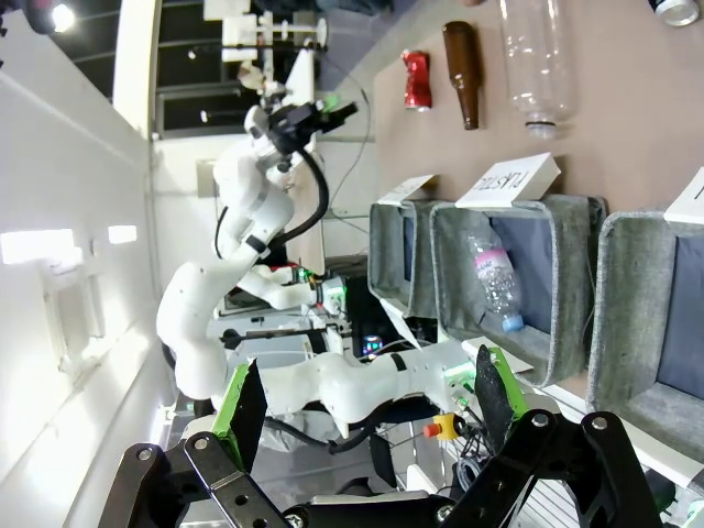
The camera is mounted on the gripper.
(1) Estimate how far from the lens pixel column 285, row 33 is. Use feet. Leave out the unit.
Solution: 13.8
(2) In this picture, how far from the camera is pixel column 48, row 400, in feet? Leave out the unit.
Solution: 5.8
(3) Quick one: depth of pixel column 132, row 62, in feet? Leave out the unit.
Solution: 15.8
